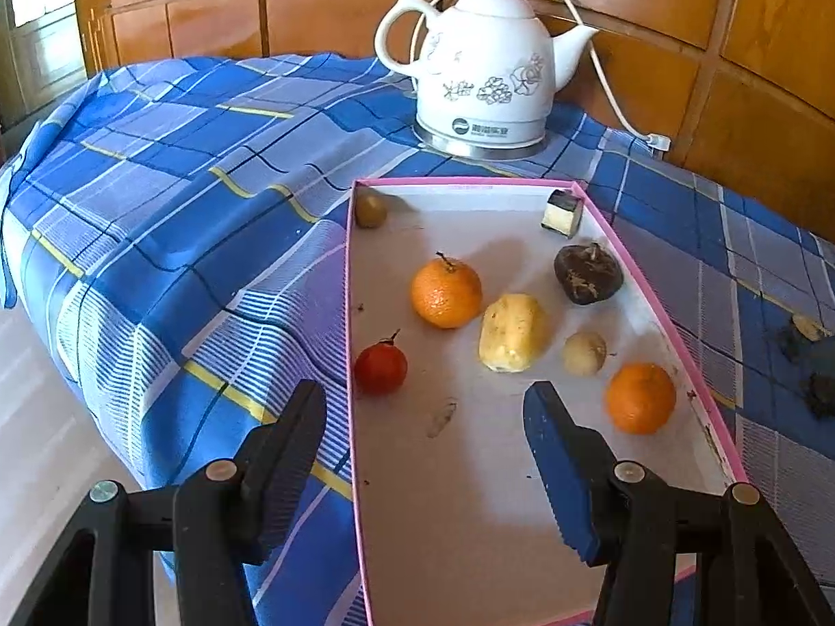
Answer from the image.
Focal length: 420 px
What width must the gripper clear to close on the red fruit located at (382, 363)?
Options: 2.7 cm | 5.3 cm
2.7 cm
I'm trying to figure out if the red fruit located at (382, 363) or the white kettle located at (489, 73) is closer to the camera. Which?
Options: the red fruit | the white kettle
the red fruit
